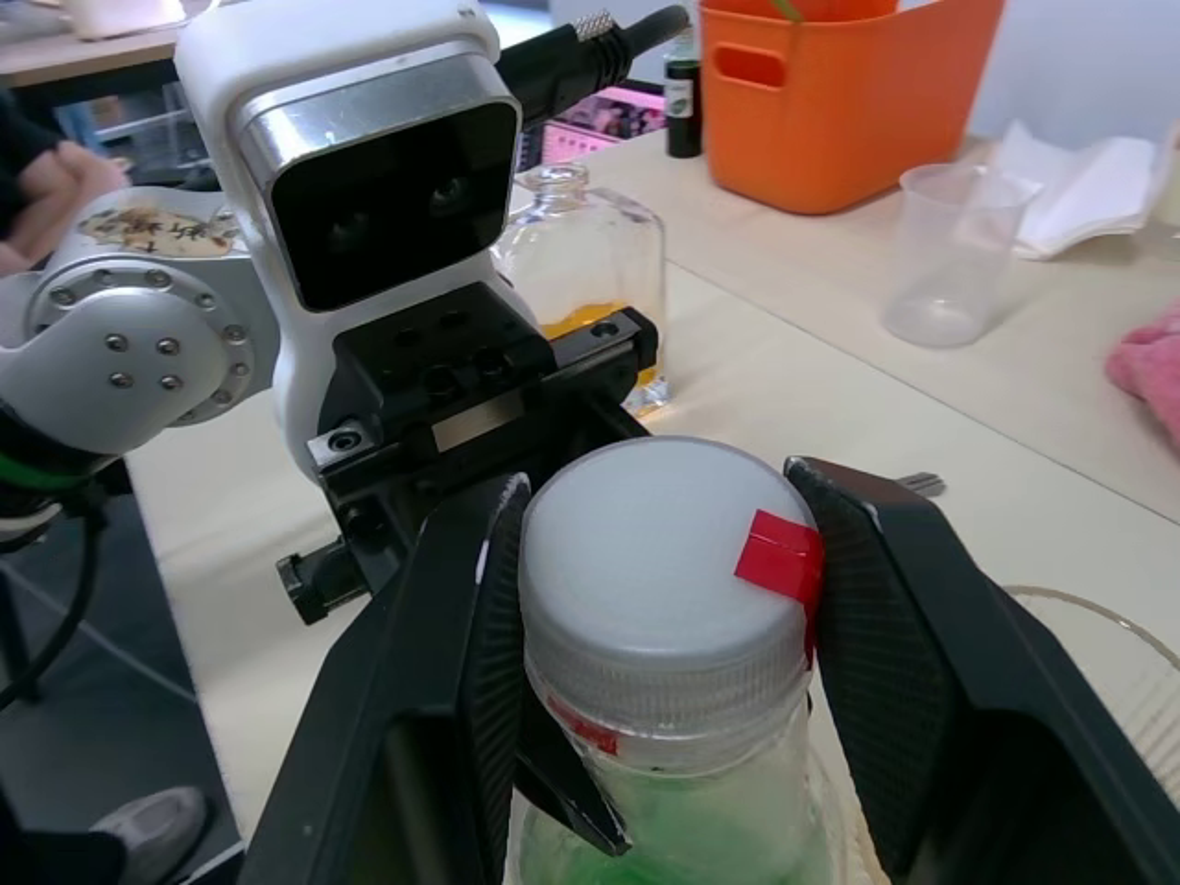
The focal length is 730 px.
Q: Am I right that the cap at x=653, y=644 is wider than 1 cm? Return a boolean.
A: True
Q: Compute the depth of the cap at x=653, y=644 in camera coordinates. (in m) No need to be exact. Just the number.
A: 0.07
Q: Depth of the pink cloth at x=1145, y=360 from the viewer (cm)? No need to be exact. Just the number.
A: 37
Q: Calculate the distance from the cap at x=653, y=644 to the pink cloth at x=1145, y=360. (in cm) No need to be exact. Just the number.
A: 42
